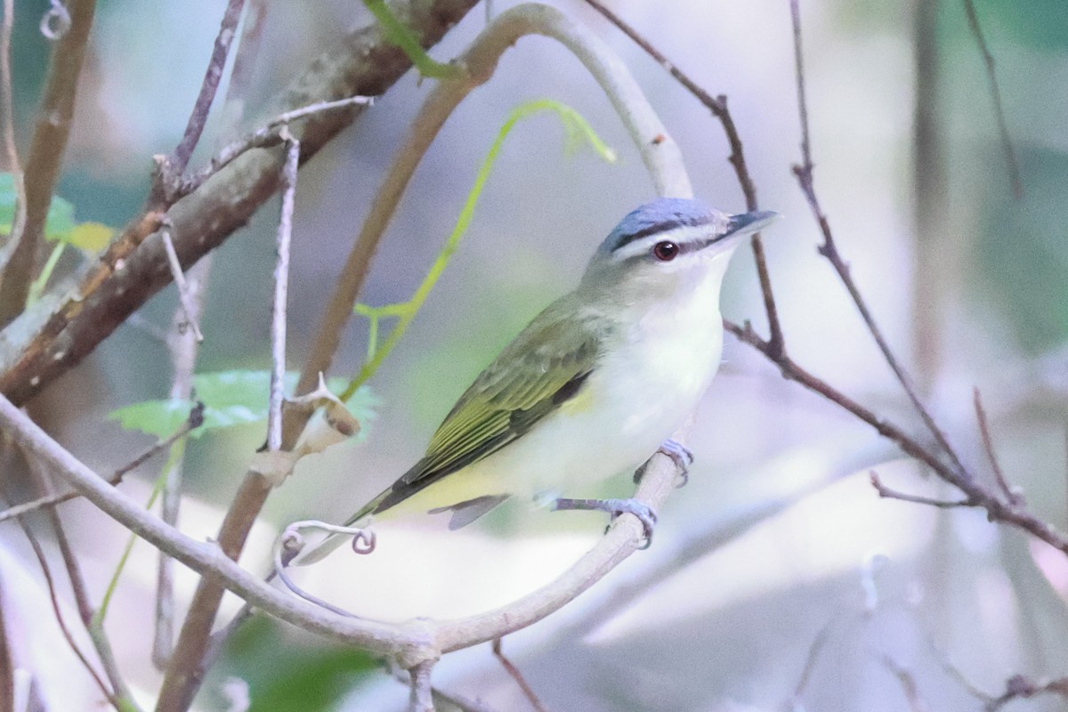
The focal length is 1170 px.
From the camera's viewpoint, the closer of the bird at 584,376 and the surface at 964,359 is the bird at 584,376.
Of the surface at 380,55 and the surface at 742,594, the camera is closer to the surface at 380,55.
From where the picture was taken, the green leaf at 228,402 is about 27.9 centimeters away.
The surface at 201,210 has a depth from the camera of 28.3 centimeters.
